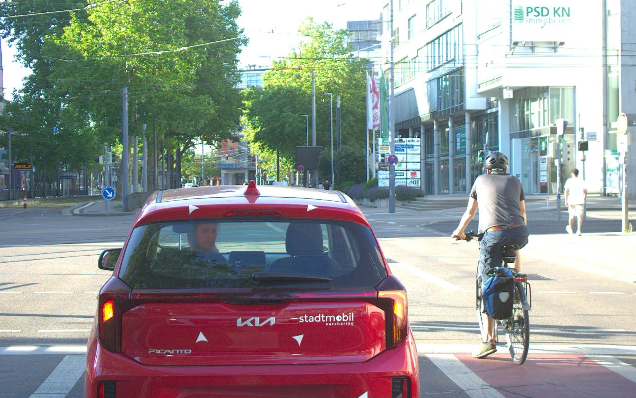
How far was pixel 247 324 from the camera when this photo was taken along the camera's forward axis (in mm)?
5130

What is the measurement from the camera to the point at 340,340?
5.14m

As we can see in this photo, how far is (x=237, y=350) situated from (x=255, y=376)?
141 millimetres

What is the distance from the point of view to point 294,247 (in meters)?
5.29

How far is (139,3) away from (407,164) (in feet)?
56.1

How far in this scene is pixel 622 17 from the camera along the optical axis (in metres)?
63.4

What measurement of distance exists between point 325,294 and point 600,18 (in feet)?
212

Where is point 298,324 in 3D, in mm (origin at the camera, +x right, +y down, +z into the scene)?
(-80, 580, 5138)

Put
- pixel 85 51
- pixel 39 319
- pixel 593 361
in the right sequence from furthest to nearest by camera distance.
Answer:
1. pixel 85 51
2. pixel 39 319
3. pixel 593 361

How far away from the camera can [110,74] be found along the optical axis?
6483cm

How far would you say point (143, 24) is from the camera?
62.4 metres

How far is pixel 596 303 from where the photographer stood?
14.7 meters

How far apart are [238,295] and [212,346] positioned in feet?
0.83

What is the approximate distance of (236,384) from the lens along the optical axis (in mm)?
5074

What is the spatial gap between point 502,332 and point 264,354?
5.03m

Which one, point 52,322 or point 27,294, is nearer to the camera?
point 52,322

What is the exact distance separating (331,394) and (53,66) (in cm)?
7727

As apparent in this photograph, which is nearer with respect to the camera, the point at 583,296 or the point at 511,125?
the point at 583,296

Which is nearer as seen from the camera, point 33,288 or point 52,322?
point 52,322

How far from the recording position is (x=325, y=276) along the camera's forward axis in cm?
518

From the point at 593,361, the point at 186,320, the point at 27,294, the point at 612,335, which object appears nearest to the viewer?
the point at 186,320

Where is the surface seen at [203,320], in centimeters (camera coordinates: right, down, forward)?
(-50, 56, 508)

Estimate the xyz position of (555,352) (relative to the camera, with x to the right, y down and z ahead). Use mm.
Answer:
(2190, 1424, 10368)
